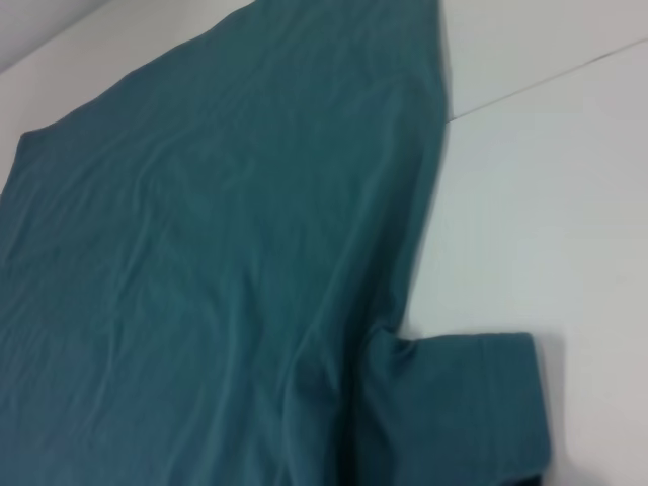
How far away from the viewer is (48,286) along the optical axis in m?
0.51

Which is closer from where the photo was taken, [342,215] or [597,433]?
[597,433]

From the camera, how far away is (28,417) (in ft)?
1.36

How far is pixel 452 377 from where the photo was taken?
261mm

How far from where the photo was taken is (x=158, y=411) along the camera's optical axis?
0.35 metres

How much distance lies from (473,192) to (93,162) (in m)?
0.43

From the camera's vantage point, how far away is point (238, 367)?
0.34m

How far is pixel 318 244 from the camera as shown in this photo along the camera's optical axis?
0.36m

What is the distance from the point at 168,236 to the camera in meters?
0.46

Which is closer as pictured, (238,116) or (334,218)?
(334,218)

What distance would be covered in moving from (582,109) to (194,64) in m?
0.42

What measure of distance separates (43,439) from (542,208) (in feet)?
1.08

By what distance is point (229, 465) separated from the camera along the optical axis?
29.9 centimetres

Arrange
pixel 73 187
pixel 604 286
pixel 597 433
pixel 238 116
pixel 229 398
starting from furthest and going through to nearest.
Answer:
pixel 73 187
pixel 238 116
pixel 229 398
pixel 604 286
pixel 597 433

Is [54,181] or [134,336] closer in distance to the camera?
[134,336]

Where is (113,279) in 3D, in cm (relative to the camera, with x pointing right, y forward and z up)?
(-16.2, 46.2, -2.6)

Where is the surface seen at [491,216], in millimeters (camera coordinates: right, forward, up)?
(81, 308, 15)

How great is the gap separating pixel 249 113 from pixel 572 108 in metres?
0.27

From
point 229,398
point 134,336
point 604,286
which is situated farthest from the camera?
point 134,336

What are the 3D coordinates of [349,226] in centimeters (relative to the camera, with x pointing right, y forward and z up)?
(1.1, 35.3, 1.1)

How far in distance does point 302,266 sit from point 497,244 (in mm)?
114

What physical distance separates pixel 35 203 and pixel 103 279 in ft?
0.72

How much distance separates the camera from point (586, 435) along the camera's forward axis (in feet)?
0.74
